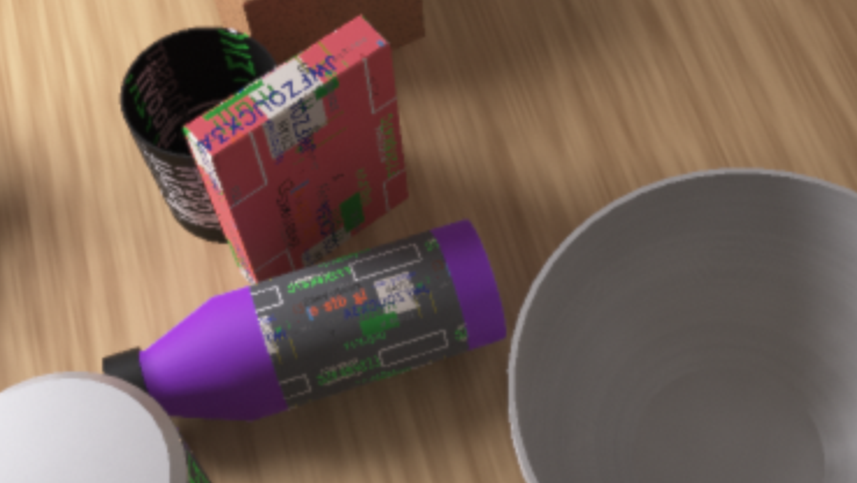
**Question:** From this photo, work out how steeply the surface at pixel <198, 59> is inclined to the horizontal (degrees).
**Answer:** 89 degrees

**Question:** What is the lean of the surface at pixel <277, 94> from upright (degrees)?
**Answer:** 90 degrees

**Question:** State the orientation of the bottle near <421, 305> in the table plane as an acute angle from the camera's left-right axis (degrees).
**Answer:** 18 degrees

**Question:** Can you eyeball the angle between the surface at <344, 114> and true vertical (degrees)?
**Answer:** 0 degrees

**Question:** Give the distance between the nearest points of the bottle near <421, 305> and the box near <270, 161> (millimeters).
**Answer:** 9 mm

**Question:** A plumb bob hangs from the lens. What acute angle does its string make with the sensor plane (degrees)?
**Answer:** 61 degrees

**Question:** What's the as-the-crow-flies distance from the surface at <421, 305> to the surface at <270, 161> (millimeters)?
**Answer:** 74 mm

